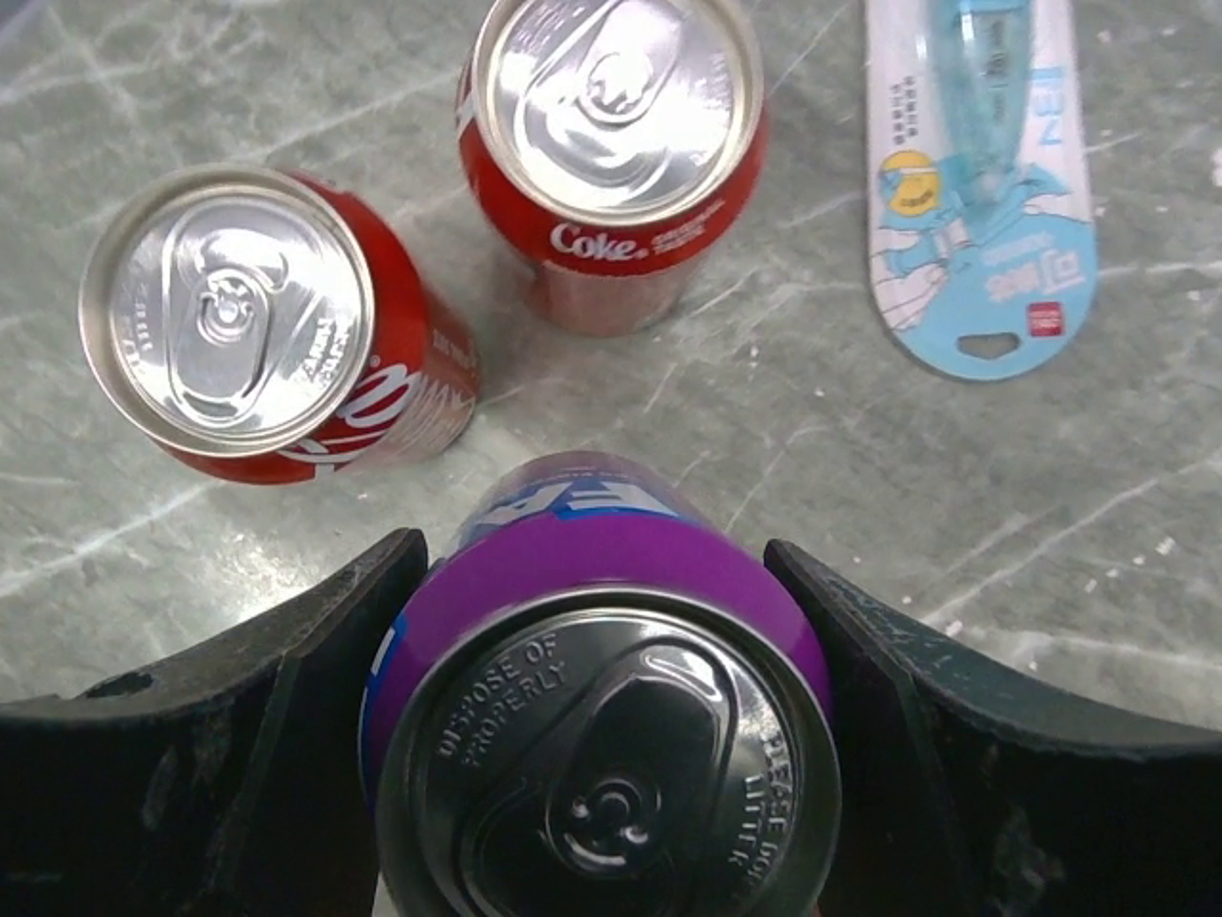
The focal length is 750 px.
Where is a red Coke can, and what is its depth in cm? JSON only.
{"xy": [264, 329], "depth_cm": 13.6}
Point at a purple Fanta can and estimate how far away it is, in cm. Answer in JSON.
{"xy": [596, 736], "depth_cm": 8.6}
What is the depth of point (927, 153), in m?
0.255
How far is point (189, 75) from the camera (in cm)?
24.6
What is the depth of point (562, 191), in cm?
13.9
